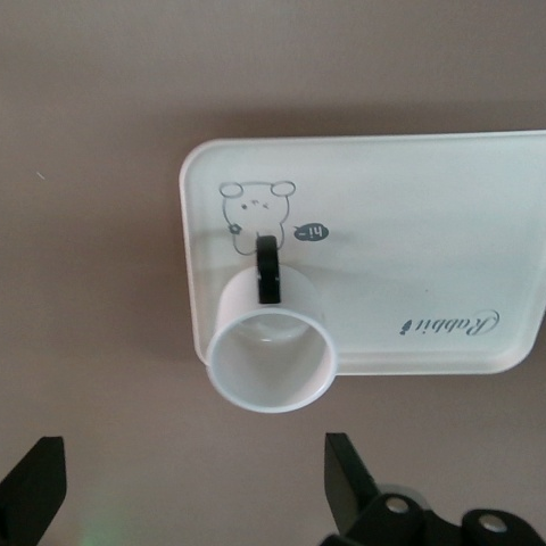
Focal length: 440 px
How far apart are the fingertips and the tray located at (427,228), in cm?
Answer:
27.8 centimetres
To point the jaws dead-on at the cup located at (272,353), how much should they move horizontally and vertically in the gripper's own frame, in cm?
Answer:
right 5.3 centimetres, down 2.7 centimetres
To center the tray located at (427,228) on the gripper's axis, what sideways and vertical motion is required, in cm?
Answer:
right 17.3 centimetres, up 8.5 centimetres
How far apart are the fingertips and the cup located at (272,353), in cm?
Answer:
24.4 centimetres
